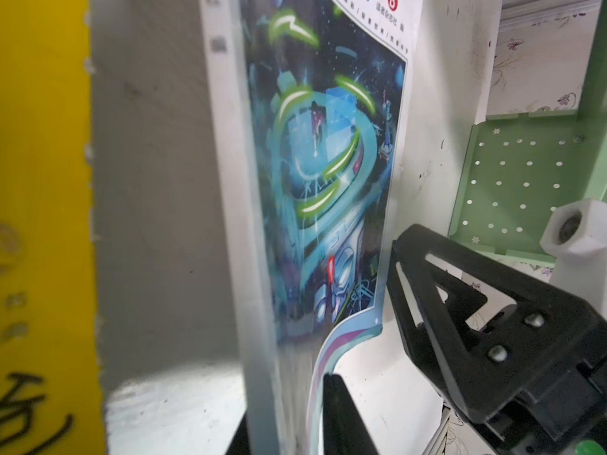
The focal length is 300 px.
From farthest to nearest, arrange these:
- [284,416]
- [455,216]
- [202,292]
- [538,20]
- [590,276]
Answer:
[538,20] > [455,216] > [590,276] > [202,292] > [284,416]

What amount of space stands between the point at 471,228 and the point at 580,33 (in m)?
0.438

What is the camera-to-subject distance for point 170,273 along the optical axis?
0.311ft

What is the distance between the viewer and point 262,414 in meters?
0.067

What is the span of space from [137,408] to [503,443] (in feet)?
0.481

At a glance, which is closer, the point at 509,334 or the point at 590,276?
the point at 509,334

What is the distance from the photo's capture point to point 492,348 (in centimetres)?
12.8

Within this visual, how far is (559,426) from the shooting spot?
0.120 metres

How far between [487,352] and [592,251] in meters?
0.098

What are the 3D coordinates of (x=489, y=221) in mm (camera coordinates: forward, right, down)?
(385, 240, -7)

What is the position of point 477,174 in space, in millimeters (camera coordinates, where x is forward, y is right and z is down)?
(405, 236, -68)

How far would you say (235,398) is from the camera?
126mm

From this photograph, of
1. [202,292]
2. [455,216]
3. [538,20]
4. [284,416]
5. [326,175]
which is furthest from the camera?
[538,20]

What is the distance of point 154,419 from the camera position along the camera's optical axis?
0.098 m

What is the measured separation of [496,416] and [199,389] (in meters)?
0.123

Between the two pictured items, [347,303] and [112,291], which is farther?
[347,303]

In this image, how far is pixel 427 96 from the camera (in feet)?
0.855

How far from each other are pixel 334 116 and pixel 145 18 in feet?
0.235

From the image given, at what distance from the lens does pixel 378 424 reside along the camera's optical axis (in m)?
0.276

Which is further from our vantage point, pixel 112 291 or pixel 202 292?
pixel 202 292

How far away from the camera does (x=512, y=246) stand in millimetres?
365

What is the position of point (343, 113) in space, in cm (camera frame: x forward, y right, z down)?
(12.9, 1.7, -4.7)
